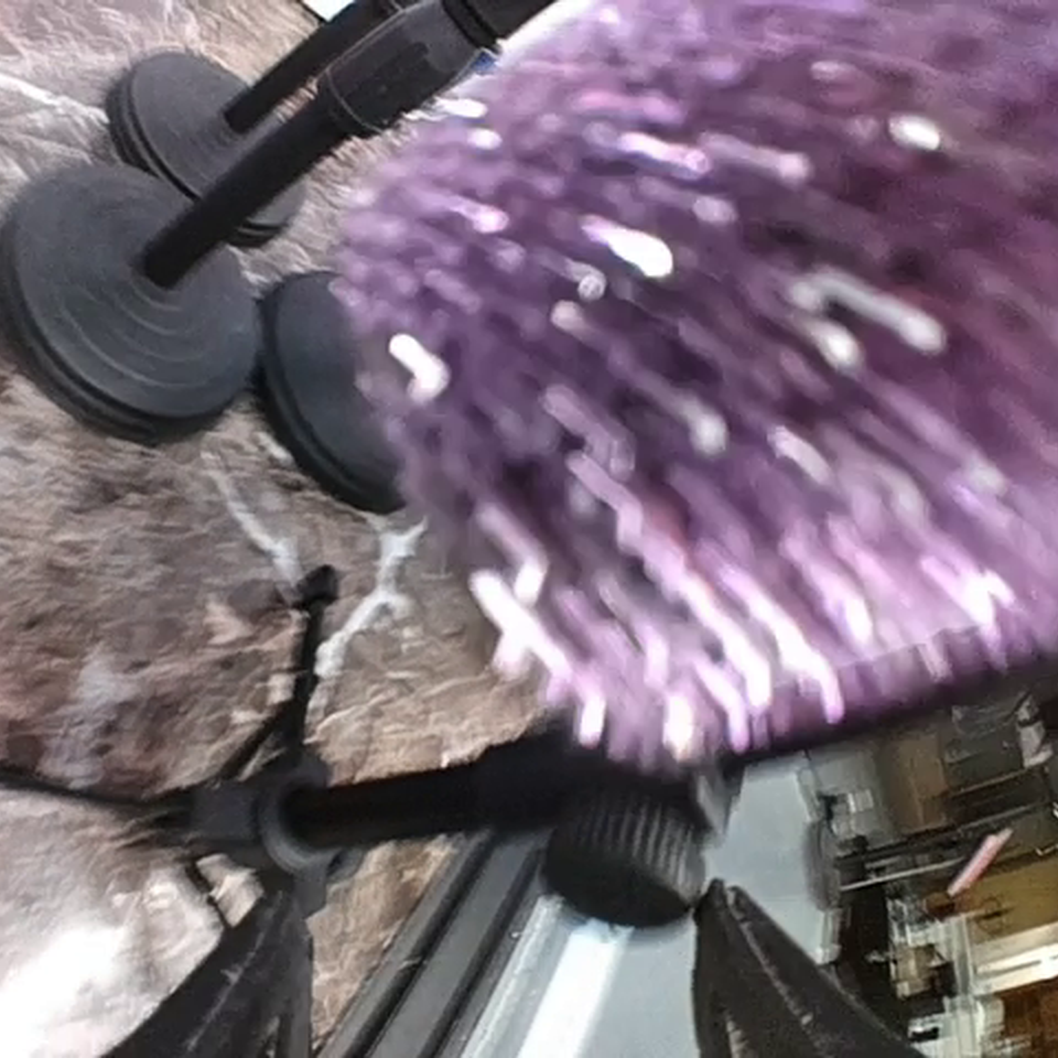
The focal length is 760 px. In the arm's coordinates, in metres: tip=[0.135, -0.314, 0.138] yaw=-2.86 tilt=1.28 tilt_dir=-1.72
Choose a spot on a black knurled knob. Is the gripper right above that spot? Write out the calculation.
Black knurled knob: pixel (622, 860)
Going straight down, the gripper lands at: (502, 932)
Gap right in the picture ≈ 0.000 m
Gap up in the picture ≈ 0.007 m
Picture right, in the arm's axes = (cos(yaw), sin(yaw)) = (cos(-2.86), sin(-2.86)) = (-0.961, -0.278)
Picture up, in the arm's axes = (-sin(yaw), cos(yaw)) = (0.278, -0.961)
Move = gap right × picture right + gap up × picture up = 0.000 × (-0.961, -0.278) + 0.007 × (0.278, -0.961) = (0.002, -0.007) m
Target = tip + move = (0.135, -0.314) + (0.002, -0.007) = (0.137, -0.321) m
Length of the move = √(0.002² + (-0.007)²) = 0.007 m
Lined up (within 0.02 m)? 0.007 < 0.02, so yes
